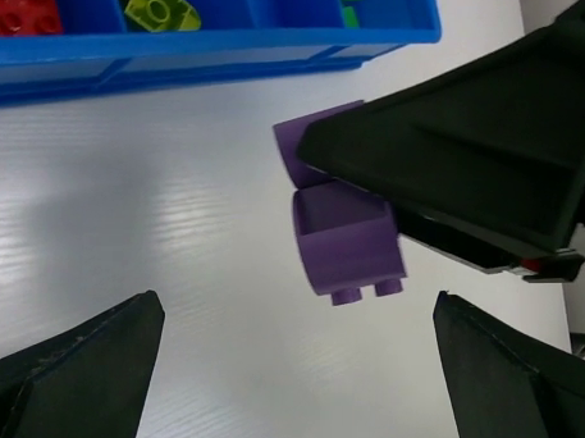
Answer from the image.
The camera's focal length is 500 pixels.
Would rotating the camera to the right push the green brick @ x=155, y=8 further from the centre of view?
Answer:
yes
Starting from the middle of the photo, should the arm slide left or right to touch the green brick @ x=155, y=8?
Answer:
left
